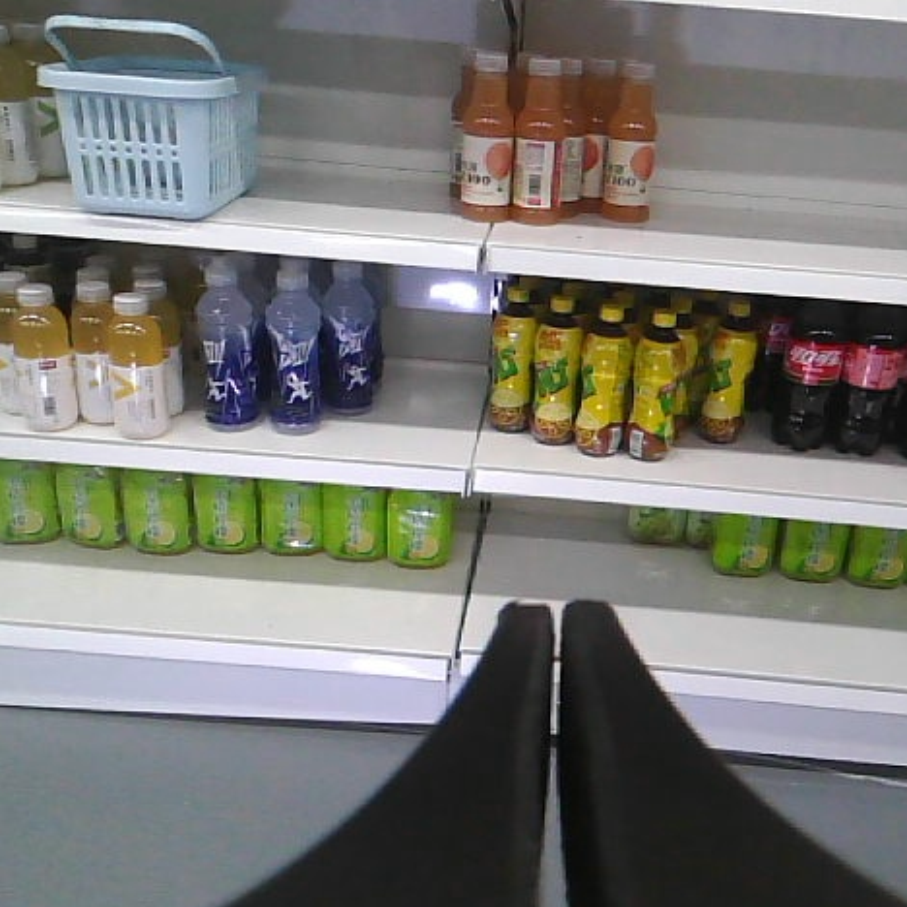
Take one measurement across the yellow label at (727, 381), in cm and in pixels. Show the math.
True span ≈ 12.9 cm
Edges: (722, 419), (736, 332)
Span in pixels = √((736 − 722)² + (419 − 332)²) = 88 px
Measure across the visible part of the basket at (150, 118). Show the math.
True span ≈ 24.3 cm
Edges: (58, 111), (257, 127)
Span in pixels = √((257 − 58)² + (127 − 111)²) = 200 px
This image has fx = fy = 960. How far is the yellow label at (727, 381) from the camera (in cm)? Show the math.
Distance from the camera = focal length × true span ÷ span in pixels = 960 × 12.9 ÷ 88 = 140.7 cm
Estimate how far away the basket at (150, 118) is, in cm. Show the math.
Distance from the camera = focal length × true span ÷ span in pixels = 960 × 24.3 ÷ 200 = 116.6 cm
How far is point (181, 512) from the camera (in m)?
1.451
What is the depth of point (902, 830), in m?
1.301
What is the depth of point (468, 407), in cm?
143.5
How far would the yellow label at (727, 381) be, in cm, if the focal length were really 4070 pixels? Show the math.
Distance from the camera = focal length × true span ÷ span in pixels = 4070 × 12.9 ÷ 88 = 596.6 cm
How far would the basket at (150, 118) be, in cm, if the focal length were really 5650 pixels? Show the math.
Distance from the camera = focal length × true span ÷ span in pixels = 5650 × 24.3 ÷ 200 = 686.5 cm
